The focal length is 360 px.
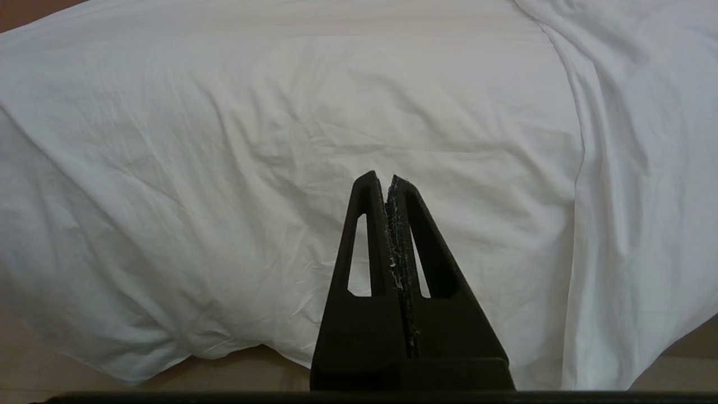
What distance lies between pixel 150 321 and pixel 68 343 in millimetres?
118

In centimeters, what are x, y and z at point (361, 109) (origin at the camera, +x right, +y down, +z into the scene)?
(0.1, -9.8, 38.3)

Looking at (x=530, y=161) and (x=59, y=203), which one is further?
(x=59, y=203)

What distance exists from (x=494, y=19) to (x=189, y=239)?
48.5cm

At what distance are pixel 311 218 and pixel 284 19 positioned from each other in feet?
0.947

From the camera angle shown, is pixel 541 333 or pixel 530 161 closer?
pixel 530 161

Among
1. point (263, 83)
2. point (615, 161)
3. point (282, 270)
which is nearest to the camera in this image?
point (615, 161)

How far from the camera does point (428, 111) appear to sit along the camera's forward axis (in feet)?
1.237

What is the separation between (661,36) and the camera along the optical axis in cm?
37.7

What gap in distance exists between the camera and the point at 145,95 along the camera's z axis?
402 millimetres

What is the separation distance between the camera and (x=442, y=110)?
376mm

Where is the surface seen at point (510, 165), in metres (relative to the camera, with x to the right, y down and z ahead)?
(0.154, -0.037, 0.369)

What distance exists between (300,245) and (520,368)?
0.961 feet

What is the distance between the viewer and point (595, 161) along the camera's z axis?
1.180ft

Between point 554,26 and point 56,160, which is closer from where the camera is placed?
point 56,160

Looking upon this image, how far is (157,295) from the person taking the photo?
466 mm

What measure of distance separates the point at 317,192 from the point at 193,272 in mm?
178

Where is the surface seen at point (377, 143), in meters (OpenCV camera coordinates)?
(0.018, -0.062, 0.380)

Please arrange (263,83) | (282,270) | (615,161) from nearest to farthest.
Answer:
(615,161) < (263,83) < (282,270)

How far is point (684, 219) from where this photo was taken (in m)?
0.323

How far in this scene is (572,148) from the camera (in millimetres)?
366

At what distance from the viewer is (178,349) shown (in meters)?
0.568

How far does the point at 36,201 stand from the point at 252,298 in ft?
0.943
